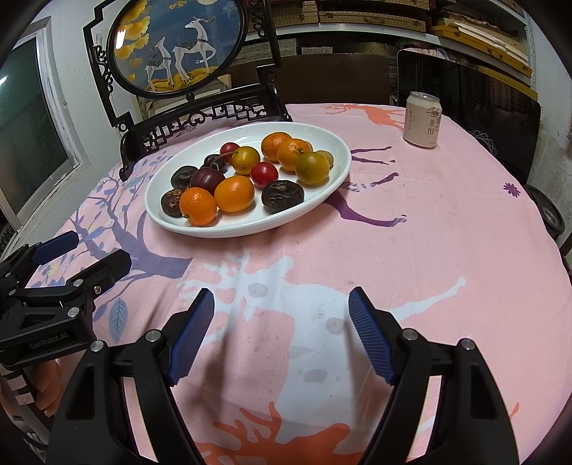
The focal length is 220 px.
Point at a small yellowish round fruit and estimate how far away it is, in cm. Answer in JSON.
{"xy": [312, 167], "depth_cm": 21.8}
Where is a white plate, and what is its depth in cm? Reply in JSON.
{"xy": [161, 184], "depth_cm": 26.0}
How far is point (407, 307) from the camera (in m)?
0.136
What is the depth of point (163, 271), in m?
0.190
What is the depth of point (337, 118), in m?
0.413
